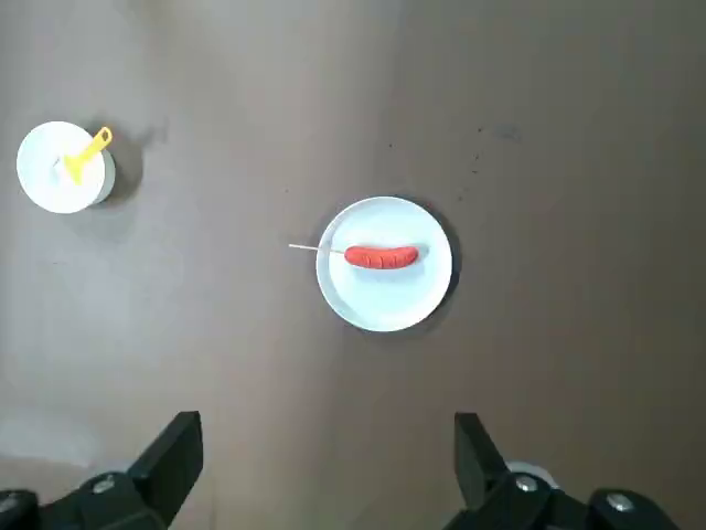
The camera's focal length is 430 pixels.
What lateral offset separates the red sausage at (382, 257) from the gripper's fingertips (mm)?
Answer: Looks like 44 millimeters right.
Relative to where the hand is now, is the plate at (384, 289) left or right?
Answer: Right, that's it.
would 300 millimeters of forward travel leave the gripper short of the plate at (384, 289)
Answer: yes
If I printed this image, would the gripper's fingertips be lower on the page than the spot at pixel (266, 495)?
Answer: No.
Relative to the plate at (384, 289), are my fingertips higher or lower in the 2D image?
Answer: In the 2D image, the fingertips appear lower than the plate at (384, 289).
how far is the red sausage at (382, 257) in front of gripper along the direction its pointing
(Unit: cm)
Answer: 41.8 centimeters or so.
